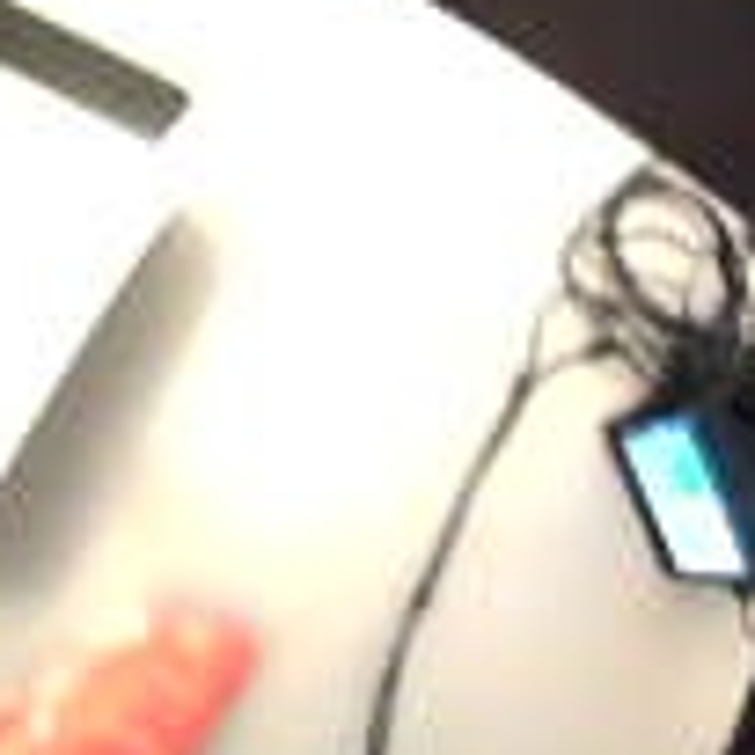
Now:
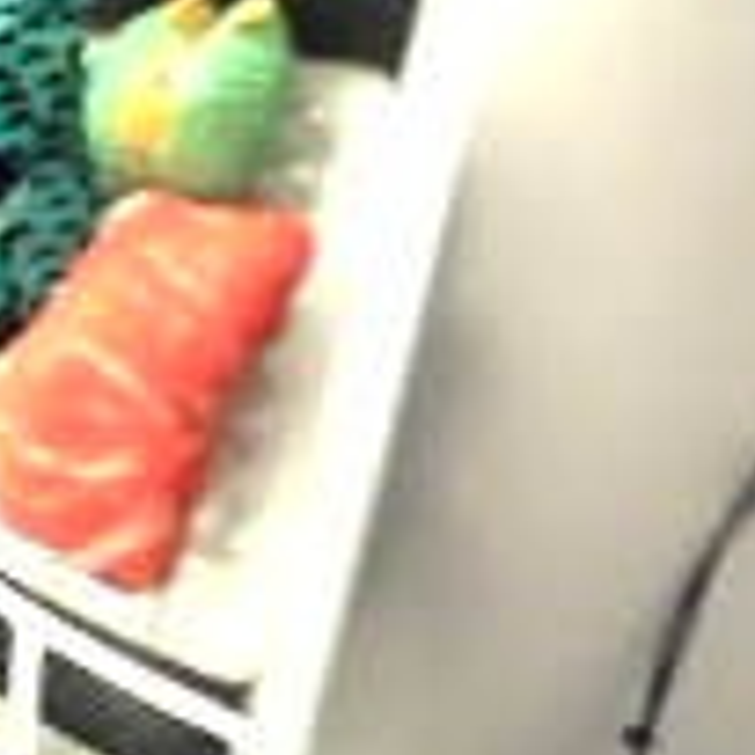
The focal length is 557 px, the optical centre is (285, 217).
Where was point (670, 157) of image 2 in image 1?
[364, 277]
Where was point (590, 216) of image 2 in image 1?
[291, 302]
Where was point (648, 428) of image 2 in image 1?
[300, 465]
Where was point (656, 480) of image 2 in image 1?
[300, 507]
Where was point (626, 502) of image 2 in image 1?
[274, 518]
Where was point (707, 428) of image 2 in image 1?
[348, 478]
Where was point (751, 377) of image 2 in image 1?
[393, 448]
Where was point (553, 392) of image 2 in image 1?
[232, 419]
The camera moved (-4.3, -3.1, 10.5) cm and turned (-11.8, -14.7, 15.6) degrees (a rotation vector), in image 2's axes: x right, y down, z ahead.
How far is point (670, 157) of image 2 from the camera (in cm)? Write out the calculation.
Match in image 1: (364, 277)
Lens distortion: too large to triangulate
Depth by eye ≈ 22.8 cm
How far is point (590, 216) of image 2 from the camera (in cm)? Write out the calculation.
Match in image 1: (291, 302)
Lens distortion: too large to triangulate
Depth by eye ≈ 23.6 cm
